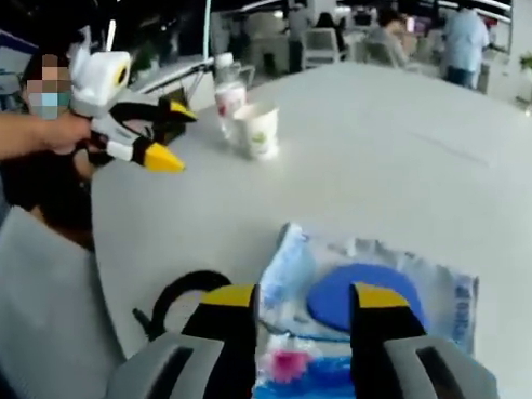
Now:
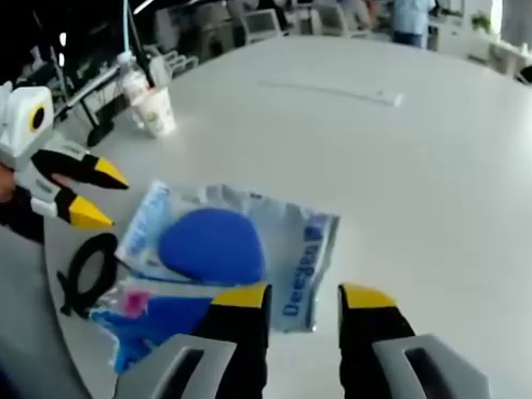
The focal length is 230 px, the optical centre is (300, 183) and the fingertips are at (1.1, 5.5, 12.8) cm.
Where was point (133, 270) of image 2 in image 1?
[275, 328]
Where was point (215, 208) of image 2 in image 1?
[369, 263]
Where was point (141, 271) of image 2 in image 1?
[287, 329]
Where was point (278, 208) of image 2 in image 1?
[429, 267]
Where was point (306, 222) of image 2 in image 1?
[455, 282]
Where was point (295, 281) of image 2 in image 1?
[456, 332]
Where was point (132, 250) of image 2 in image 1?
[269, 303]
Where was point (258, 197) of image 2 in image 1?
[412, 256]
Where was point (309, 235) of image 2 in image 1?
[459, 293]
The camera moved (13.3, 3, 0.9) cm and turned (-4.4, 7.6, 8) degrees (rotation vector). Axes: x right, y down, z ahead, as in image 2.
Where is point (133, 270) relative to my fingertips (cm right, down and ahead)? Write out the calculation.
Match in image 1: (275, 328)
Lens distortion: too large to triangulate
Estimated depth ≈ 16.9 cm
Right of the camera ≈ -16.4 cm
Down from the camera ≈ 8.6 cm
From the fingertips = (right, down, depth) - fingertips = (-16.4, 8.6, 16.9) - (1.1, 5.5, 12.8) = (-17.5, 3.1, 4.1) cm
If I closed now, would that point be between the fingertips? no
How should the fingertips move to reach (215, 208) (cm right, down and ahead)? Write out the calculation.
Match in image 1: (369, 263)
Lens distortion: too large to triangulate
Estimated depth ≈ 21.4 cm
Right of the camera ≈ -8.3 cm
Down from the camera ≈ 2.4 cm
From the fingertips = (right, down, depth) - fingertips = (-8.3, 2.4, 21.4) - (1.1, 5.5, 12.8) = (-9.4, -3.1, 8.6) cm
If I closed now, would that point be between the fingertips? no
